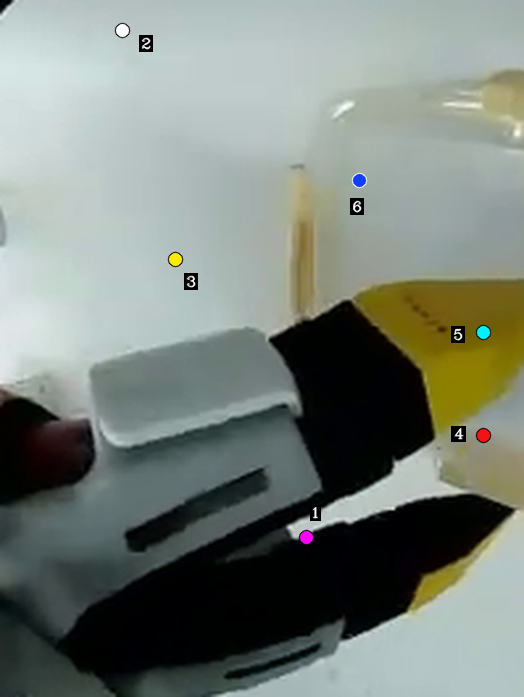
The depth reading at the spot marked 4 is 0.236 meters.
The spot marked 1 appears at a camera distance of 0.153 meters.
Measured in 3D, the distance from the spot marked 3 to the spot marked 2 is 0.150 meters.
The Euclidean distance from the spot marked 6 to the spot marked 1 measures 0.150 meters.
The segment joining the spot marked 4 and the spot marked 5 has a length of 0.149 meters.
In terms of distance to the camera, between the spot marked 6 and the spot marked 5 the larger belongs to the spot marked 6.
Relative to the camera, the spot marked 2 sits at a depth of 0.301 meters.
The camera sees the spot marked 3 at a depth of 0.340 meters.
